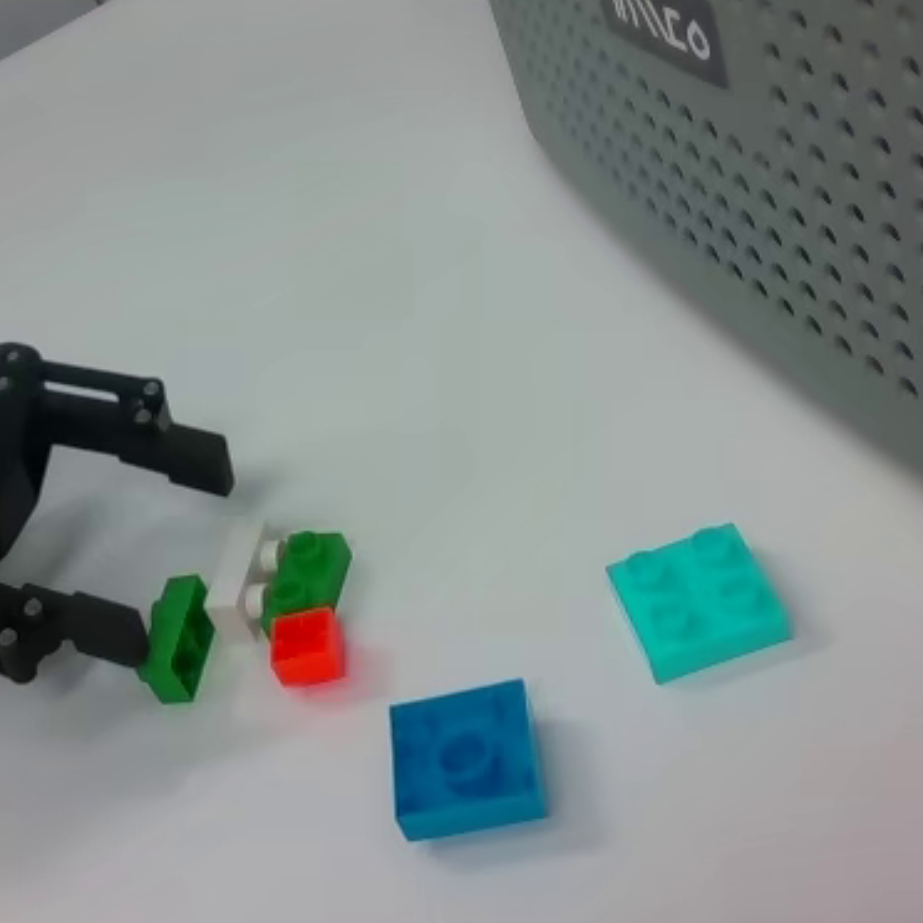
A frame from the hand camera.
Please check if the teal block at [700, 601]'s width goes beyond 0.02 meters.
yep
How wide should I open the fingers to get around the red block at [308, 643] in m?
It measures about 0.018 meters.
